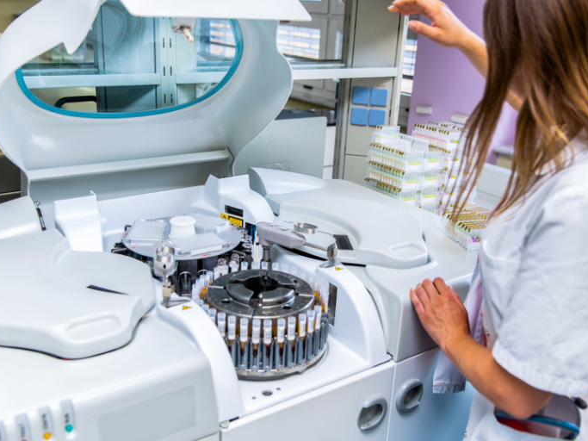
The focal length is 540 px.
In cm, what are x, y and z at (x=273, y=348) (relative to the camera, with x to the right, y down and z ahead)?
(-4, 24, 101)

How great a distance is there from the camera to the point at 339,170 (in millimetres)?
2072

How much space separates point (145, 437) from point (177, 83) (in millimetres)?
1072

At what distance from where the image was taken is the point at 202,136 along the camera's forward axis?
1.63 metres

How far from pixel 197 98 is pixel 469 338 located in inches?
41.7

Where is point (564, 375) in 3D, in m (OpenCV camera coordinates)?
(0.36, 0.20, 0.72)

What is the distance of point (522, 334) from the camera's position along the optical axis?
2.41 feet

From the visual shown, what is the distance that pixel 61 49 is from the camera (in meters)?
1.36

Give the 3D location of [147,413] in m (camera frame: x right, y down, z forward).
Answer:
(-0.22, 0.29, 0.82)

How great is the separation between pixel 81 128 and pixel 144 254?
0.49m

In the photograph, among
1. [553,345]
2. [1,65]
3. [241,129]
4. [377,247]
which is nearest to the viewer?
[553,345]

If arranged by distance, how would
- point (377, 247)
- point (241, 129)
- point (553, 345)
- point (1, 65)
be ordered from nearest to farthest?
point (553, 345), point (1, 65), point (377, 247), point (241, 129)

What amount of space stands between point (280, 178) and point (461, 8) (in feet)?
11.3

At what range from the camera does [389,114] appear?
1936 millimetres

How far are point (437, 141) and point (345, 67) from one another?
43 centimetres

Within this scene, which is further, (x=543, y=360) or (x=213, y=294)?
(x=213, y=294)

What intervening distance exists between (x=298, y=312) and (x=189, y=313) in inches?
8.1

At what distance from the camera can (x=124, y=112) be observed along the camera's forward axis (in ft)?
4.98

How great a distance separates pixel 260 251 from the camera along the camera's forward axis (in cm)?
138

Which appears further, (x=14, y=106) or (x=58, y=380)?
(x=14, y=106)

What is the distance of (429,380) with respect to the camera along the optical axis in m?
1.19

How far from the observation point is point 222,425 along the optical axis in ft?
2.96

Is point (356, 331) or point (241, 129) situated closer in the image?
point (356, 331)
